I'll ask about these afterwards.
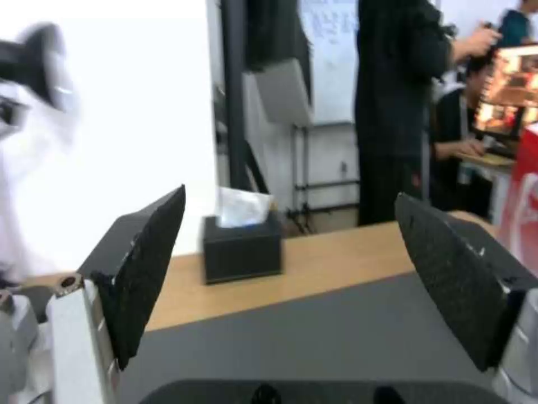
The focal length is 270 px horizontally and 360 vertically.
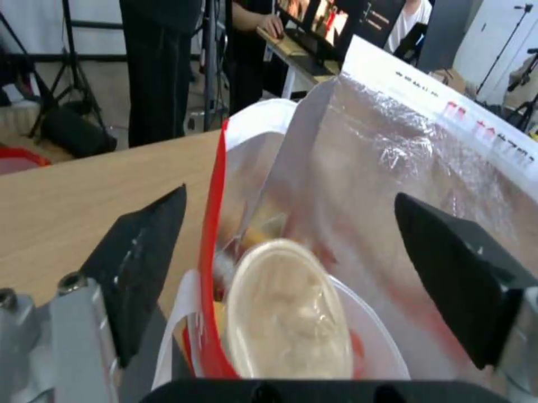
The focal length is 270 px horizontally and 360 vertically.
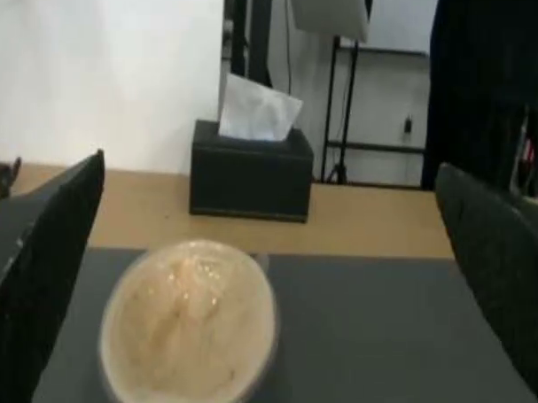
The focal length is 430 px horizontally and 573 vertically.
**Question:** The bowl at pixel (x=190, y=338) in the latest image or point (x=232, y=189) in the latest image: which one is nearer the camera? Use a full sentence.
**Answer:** The closer one is the bowl at pixel (x=190, y=338) in the latest image.

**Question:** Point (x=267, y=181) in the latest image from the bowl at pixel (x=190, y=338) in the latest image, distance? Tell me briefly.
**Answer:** About 0.31 meters, straight-line.

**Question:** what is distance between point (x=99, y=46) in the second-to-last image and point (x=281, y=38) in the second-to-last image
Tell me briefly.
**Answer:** About 1.65 meters apart.

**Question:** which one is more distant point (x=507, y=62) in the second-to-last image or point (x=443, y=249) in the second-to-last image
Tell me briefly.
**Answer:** Point (x=507, y=62) in the second-to-last image, I'd say.

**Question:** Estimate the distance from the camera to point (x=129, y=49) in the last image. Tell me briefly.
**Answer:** Somewhere near 0.78 meters.

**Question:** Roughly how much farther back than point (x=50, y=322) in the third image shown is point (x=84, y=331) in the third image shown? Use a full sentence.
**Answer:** Point (x=84, y=331) in the third image shown is farther by 0.36 meters.

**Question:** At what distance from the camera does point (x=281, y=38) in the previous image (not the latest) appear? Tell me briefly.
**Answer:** That's 1.60 meters.

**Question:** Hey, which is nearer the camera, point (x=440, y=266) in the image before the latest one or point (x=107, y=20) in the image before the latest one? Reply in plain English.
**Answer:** Should be point (x=440, y=266) in the image before the latest one.

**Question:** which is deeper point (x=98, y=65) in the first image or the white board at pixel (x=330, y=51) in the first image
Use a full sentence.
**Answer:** I'd go with the white board at pixel (x=330, y=51) in the first image.

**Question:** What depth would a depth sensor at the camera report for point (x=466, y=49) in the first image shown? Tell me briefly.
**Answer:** 1.09 meters or so.

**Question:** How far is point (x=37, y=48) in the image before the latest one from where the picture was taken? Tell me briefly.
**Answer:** 2.15 meters, roughly.

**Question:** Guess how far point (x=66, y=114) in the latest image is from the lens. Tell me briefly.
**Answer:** That's 0.79 meters.

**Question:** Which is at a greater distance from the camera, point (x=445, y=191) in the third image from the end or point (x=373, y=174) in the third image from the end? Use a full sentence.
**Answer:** Point (x=445, y=191) in the third image from the end is the more distant one.

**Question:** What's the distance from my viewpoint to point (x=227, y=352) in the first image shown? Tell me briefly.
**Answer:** Estimated at 0.49 meters.

